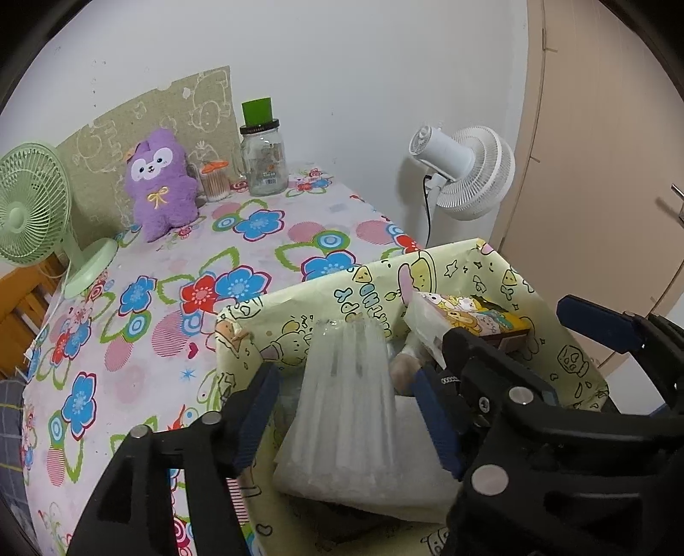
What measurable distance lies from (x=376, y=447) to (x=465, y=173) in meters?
0.684

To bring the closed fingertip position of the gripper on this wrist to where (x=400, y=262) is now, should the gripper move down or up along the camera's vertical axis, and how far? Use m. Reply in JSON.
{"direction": "up", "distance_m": 0.058}

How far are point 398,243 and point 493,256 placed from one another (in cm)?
18.0

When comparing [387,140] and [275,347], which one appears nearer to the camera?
[275,347]

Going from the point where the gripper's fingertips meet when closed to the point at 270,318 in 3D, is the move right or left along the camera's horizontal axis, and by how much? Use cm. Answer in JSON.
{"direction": "left", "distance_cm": 4.4}

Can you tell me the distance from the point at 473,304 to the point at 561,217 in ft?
3.366

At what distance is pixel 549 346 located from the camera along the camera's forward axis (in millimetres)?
133

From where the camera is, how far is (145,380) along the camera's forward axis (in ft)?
0.682

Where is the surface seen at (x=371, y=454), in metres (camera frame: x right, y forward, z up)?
(0.011, 0.093, -0.063)

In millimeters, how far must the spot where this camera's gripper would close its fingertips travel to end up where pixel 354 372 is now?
8

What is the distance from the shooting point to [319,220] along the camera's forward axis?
38.4 centimetres

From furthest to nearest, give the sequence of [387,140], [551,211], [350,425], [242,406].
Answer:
[551,211] → [387,140] → [350,425] → [242,406]

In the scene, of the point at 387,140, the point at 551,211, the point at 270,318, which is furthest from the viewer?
the point at 551,211

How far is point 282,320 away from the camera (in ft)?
0.509

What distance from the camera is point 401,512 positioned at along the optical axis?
3.14 inches

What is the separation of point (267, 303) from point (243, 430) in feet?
0.282

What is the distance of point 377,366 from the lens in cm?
12.6

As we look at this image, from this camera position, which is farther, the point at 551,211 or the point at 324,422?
the point at 551,211

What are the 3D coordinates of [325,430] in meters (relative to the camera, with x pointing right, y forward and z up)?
(-0.008, 0.101, -0.055)

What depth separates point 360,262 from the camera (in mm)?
315

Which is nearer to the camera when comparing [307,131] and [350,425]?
[350,425]

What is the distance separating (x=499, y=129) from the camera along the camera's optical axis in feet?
2.431

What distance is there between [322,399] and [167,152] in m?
0.515

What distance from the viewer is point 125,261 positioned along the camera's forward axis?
1.163 ft

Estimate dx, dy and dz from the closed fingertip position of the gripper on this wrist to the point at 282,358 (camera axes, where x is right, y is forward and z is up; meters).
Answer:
(-0.043, 0.047, -0.007)

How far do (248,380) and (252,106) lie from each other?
43.6 cm

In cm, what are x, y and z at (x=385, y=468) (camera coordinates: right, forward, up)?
(1.6, 8.9, -6.8)
